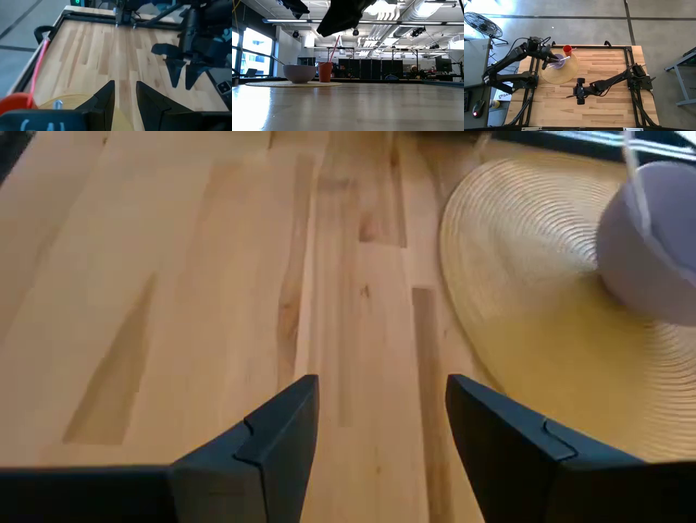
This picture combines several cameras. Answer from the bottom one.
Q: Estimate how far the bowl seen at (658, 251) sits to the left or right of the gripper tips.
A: right 20.5 cm
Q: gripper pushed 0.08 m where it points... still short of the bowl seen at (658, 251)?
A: yes
